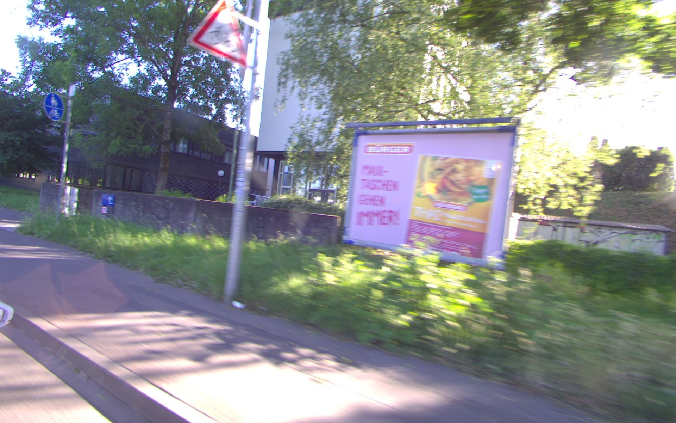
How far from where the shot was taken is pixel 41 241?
7.51m

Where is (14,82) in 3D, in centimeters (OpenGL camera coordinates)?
(-1624, 663, -1734)

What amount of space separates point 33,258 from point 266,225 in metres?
4.60

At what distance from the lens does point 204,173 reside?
31.2m

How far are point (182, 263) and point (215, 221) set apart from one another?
7.82 feet

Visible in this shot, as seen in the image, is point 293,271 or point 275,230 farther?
point 275,230

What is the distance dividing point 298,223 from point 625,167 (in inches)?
1263

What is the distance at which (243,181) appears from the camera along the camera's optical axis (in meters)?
4.83

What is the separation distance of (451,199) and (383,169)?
181 cm

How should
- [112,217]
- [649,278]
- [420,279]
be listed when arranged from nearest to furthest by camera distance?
[420,279], [649,278], [112,217]

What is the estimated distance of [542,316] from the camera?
16.7 ft

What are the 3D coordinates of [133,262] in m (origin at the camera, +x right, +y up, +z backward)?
(-3.81, -0.74, -6.42)

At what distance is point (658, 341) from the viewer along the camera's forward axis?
4.15 meters

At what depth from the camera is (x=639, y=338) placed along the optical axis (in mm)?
4060

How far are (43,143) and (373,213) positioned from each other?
77.0 feet

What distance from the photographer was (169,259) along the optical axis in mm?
6340

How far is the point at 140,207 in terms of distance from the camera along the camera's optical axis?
382 inches

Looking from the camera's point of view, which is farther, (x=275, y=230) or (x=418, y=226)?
(x=275, y=230)

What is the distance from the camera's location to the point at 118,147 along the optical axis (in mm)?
15628

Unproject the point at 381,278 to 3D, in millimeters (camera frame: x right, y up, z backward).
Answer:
(594, -778, -4878)

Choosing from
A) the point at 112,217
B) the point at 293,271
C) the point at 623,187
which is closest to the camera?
the point at 293,271

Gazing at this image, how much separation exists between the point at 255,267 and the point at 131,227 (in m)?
4.58

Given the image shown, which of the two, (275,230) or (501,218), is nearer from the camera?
(501,218)
